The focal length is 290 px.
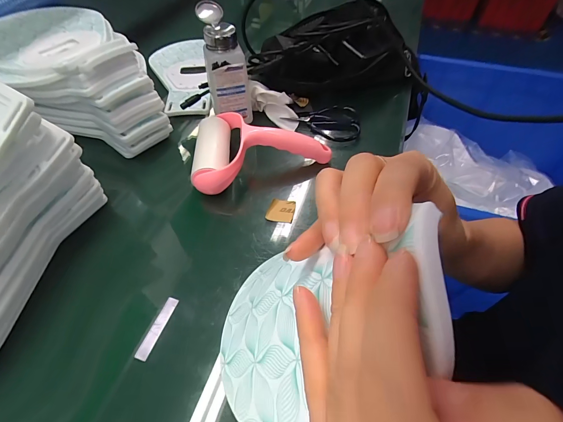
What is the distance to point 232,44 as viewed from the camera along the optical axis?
36.5 centimetres

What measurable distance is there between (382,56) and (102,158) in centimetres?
47.1

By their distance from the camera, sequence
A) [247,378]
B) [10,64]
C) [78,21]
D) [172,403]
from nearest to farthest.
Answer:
[247,378], [10,64], [78,21], [172,403]

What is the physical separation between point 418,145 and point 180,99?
21.91 inches

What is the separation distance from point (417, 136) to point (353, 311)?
0.756 m

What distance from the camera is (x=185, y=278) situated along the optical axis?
1.206 metres

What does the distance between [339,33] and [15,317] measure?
0.547m

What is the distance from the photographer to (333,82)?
461mm

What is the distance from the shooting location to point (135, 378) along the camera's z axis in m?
1.156

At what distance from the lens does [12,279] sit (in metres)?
0.270

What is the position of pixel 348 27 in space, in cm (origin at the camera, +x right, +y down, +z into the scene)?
(10.6, -29.1, 46.1)

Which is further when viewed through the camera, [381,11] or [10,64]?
[381,11]

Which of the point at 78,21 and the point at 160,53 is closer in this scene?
the point at 78,21

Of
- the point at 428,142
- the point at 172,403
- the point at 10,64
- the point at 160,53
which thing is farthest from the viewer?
the point at 172,403

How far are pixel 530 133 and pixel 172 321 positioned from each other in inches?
53.51

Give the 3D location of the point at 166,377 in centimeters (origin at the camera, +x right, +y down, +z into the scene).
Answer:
(-47.6, 68.8, 120.1)

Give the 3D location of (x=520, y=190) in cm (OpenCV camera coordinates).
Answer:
(47.3, -4.1, 57.4)

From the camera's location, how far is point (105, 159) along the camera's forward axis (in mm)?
466

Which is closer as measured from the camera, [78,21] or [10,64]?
[10,64]

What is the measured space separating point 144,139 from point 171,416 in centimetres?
120.9

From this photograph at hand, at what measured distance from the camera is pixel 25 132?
0.231 metres

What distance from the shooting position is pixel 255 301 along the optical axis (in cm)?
19.4

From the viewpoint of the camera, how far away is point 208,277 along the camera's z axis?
1.234 meters
